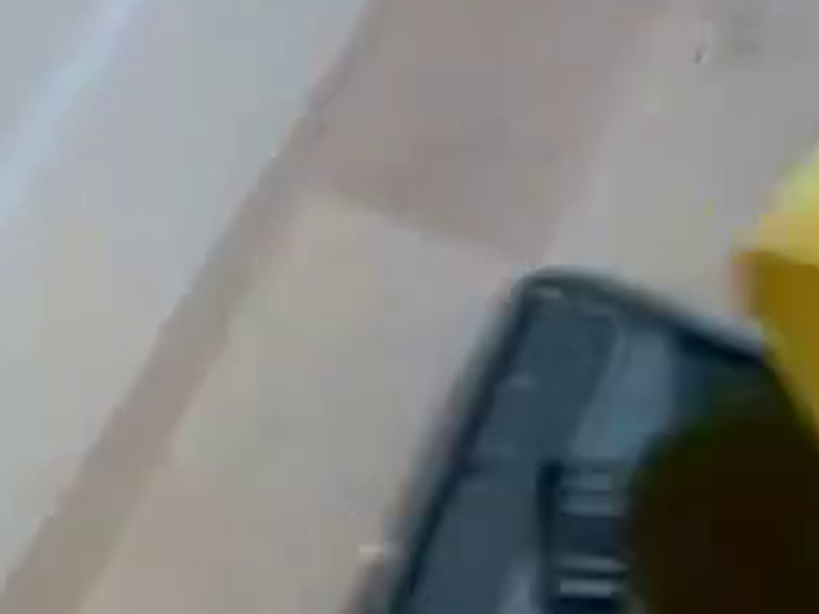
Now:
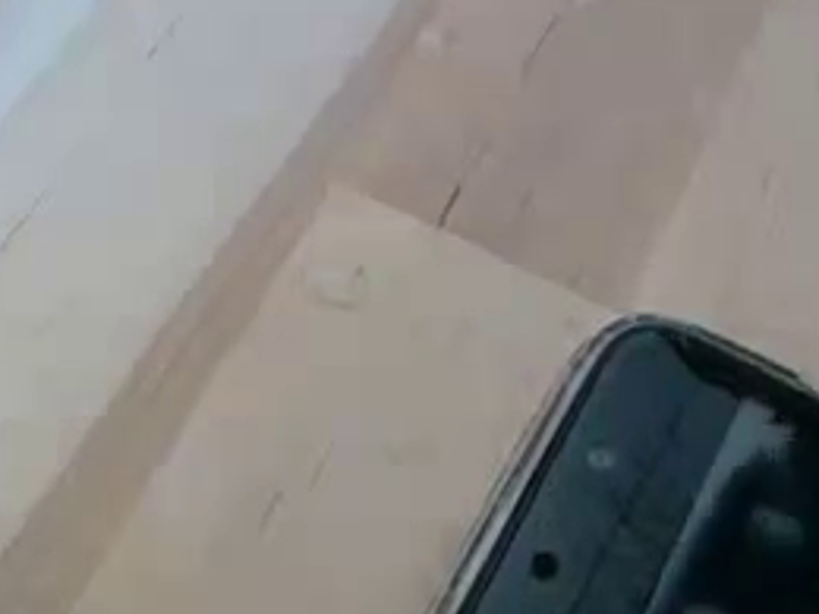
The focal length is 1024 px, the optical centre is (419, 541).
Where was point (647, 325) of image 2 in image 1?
[566, 278]
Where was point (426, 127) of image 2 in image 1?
[378, 137]
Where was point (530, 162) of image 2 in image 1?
[463, 155]
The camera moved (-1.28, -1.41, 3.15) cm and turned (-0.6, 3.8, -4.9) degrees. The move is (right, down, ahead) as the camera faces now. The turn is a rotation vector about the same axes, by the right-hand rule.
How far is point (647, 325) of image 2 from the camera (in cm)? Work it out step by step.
Same point in image 1: (566, 278)
Lens distortion: small
Corrected for the turn = (566, 278) rotated by (0.6, -3.8, 4.9) degrees = (520, 279)
Shift in x = 520 - 647 = -127 px
Pixels from centre = 520 - 419 = 101 px
Depth = (focal length · move right - pixels from centre · move ahead) / shift = (1024 · (-1.28) - 101 · 3.15) / (-127) = (-1310.72 - 318.15) / (-127) = -1628.87 / (-127) = 12.8 cm
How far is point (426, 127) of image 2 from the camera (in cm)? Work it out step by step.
Same point in image 1: (378, 137)
Lens distortion: small
Corrected for the turn = (378, 137) rotated by (0.6, -3.8, 4.9) degrees = (345, 118)
Shift in x = 345 - 426 = -81 px
Pixels from centre = 345 - 419 = -74 px
Depth = (focal length · move right - pixels from centre · move ahead) / shift = (1024 · (-1.28) - (-74) · 3.15) / (-81) = (-1310.72 - (-233.1)) / (-81) = -1077.62 / (-81) = 13.3 cm
